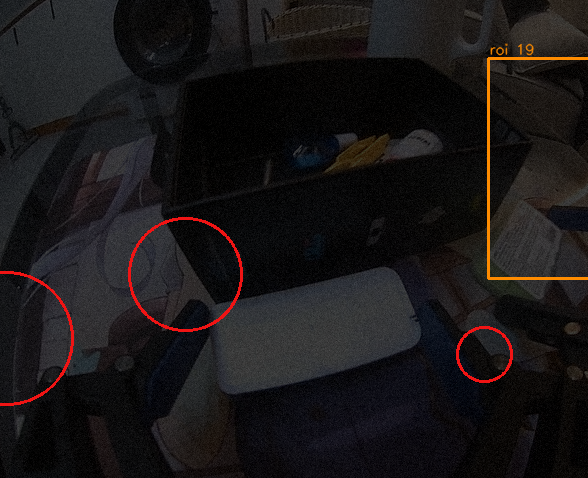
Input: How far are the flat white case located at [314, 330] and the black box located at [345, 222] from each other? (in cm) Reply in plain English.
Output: The black box located at [345, 222] lies at a distance from the flat white case located at [314, 330] of about 4.7 cm.
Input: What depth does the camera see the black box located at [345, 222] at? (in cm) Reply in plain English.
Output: The black box located at [345, 222] has a depth from the camera of 11.7 cm.
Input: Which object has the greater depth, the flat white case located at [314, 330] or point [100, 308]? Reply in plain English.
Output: Comparing how far the flat white case located at [314, 330] and point [100, 308] are from the camera, the farther is point [100, 308].
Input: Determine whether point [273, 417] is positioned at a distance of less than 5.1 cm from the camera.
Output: No
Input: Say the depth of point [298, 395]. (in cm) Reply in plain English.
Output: The z-distance from the camera to point [298, 395] is 12.0 cm.
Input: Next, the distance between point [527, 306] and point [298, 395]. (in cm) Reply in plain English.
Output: In the real scene, point [527, 306] and point [298, 395] are separated by 12.1 cm, point to point.
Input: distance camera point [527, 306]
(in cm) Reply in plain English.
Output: The camera depth at point [527, 306] is 10.7 cm.
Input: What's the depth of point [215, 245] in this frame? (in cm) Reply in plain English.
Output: Measured from the camera, point [215, 245] is 10.6 cm away.
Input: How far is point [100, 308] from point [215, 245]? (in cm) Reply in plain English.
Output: The segment joining point [100, 308] and point [215, 245] has a length of 10.9 cm.
